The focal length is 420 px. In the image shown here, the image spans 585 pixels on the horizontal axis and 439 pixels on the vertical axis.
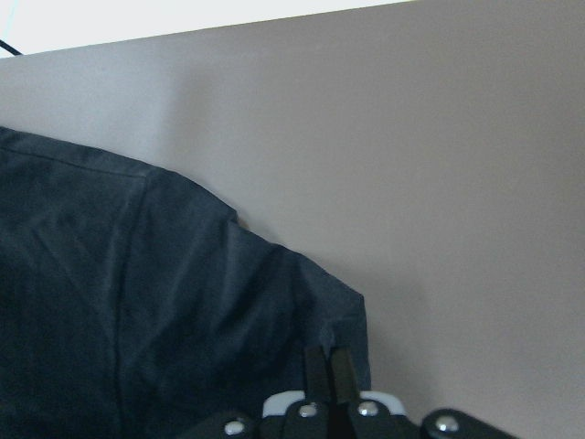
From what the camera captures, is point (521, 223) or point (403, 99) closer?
point (521, 223)

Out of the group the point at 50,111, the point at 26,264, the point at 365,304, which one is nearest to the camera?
the point at 365,304

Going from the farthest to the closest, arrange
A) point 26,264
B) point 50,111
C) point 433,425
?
point 50,111
point 26,264
point 433,425

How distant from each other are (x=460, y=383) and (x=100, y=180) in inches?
9.74

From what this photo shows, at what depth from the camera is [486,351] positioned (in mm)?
215

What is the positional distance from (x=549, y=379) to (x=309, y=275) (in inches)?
5.10

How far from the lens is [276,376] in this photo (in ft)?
0.73

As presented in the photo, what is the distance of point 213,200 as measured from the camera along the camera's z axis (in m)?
0.27

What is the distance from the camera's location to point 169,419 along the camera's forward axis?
0.22m

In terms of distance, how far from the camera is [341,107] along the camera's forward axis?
28.5 centimetres

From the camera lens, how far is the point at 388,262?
9.47 inches

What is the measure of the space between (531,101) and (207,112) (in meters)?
0.22

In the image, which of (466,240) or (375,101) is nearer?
(466,240)

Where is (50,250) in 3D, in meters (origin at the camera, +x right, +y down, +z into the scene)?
(-0.153, 0.020, 0.265)

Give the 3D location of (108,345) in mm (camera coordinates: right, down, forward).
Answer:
(-104, 71, 236)

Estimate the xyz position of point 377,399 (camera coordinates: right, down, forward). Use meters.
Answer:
(0.023, 0.050, 0.116)

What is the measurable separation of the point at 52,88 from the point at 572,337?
39.2 cm

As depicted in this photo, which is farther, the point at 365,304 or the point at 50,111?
the point at 50,111

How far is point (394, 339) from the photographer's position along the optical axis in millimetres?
219

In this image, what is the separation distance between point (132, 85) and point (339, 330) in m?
0.25

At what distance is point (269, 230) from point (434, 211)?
0.327 ft

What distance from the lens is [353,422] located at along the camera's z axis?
0.10m

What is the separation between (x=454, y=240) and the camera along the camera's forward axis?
0.24 metres
